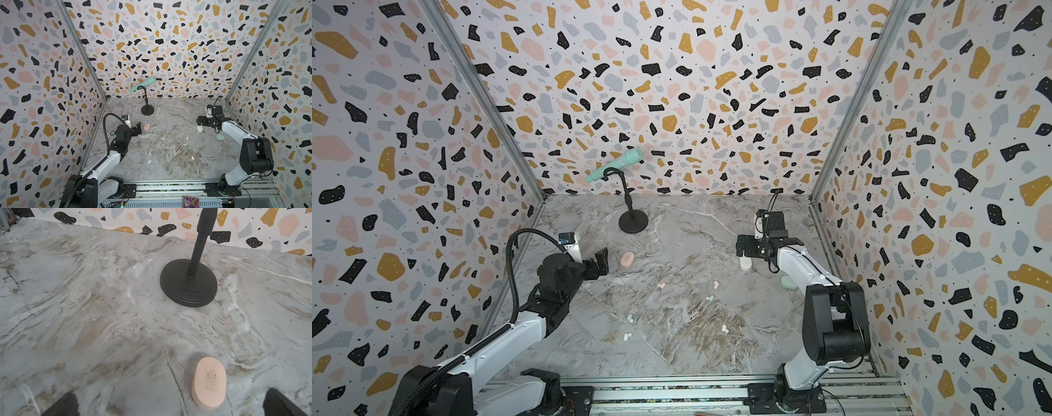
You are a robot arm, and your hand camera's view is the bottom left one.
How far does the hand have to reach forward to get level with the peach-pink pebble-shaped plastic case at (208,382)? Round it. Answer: Looks like 0.10 metres.
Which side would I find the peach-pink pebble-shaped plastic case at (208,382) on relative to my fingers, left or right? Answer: Right, as far as I can tell.
